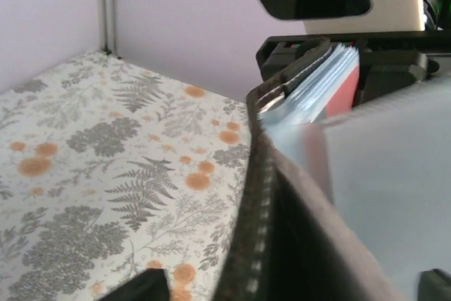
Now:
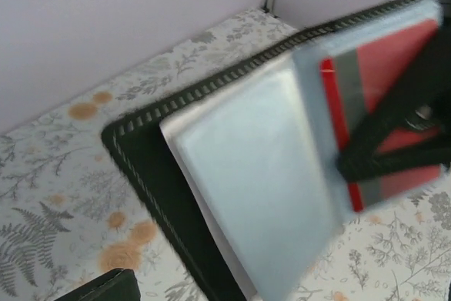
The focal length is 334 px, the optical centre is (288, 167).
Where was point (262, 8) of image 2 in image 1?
[102, 50]
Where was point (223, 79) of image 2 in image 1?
moved
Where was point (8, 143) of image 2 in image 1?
out of view
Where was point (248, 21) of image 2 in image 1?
[86, 65]
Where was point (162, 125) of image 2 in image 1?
moved
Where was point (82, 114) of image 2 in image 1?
out of view
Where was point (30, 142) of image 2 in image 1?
out of view
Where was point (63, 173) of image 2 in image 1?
out of view
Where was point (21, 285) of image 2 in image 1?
out of view
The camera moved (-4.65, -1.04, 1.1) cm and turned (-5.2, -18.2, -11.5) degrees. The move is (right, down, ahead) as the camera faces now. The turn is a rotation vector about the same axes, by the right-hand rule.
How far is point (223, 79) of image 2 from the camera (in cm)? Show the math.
Same point in image 1: it moved, so can't triangulate
Depth by eye ~ 12.0 cm
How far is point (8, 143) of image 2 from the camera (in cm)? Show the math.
Same point in image 1: out of view, so can't triangulate
Depth by eye ~ 45.7 cm
